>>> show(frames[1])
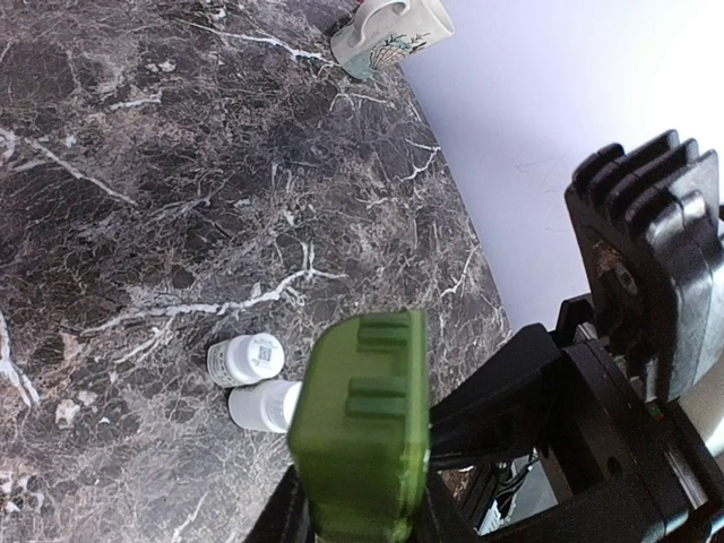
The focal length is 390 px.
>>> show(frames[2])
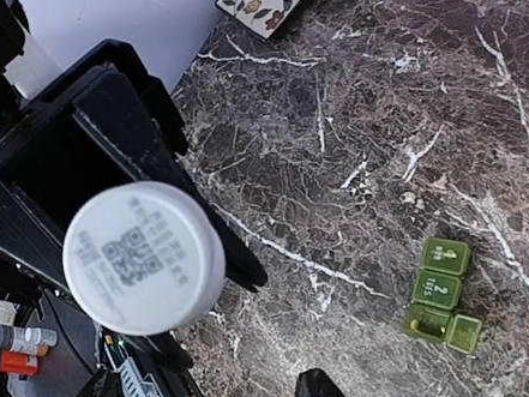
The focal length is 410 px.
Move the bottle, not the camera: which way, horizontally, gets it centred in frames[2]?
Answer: right
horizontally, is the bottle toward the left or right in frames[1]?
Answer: left
